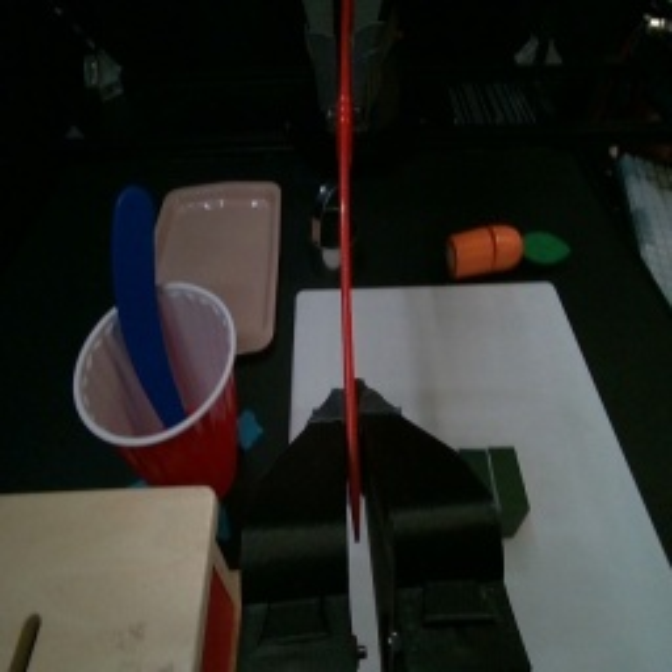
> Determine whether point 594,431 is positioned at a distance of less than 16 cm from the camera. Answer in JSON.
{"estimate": false}
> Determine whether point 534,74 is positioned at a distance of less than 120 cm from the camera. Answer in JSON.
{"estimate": true}
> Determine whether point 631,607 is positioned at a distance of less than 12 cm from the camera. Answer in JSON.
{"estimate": false}
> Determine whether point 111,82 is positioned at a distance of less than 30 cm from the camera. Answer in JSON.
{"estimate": false}
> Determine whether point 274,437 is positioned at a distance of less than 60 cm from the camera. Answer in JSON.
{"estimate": true}
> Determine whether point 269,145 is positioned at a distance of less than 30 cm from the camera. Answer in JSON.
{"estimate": false}
